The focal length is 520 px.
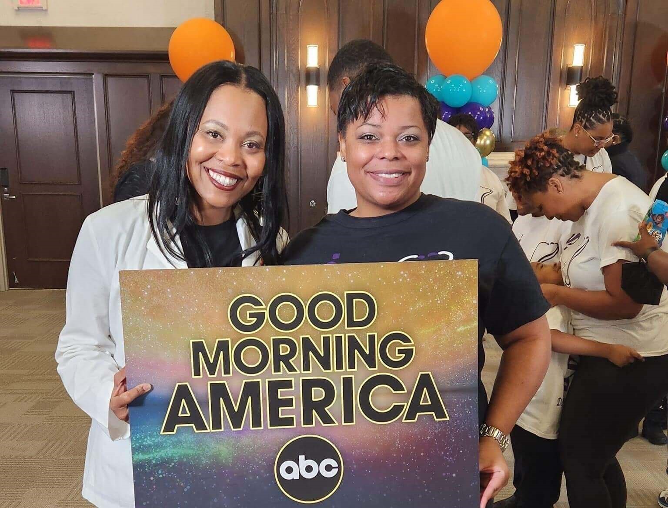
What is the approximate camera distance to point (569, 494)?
5.61 ft

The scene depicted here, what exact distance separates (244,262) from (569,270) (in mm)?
1189

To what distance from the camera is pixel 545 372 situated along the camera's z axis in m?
1.03

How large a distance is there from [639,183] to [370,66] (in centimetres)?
304

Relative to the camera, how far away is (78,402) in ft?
3.30

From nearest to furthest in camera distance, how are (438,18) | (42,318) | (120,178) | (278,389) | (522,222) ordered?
(278,389) → (120,178) → (522,222) → (438,18) → (42,318)

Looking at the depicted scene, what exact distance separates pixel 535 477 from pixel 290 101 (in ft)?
13.2

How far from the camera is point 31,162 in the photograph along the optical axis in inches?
225

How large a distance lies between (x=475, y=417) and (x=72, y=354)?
763 millimetres

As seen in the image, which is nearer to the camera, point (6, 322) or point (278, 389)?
point (278, 389)

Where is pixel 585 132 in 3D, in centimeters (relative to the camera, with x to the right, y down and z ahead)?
(119, -58, 249)

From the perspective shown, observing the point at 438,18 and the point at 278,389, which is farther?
the point at 438,18

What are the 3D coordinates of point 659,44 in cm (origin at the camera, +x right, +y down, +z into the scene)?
(305, -197, 491)

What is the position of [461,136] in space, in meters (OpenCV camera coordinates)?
(0.40, -0.37, 1.65)

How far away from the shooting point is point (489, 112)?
4.33 meters

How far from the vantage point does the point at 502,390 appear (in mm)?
1024

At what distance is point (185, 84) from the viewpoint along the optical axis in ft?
3.34

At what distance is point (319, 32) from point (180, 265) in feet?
14.4

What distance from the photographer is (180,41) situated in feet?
14.5

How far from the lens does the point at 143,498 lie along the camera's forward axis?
82 cm

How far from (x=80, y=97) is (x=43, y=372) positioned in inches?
126

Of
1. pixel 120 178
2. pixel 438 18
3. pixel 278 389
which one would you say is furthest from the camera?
pixel 438 18

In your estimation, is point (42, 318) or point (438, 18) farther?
point (42, 318)
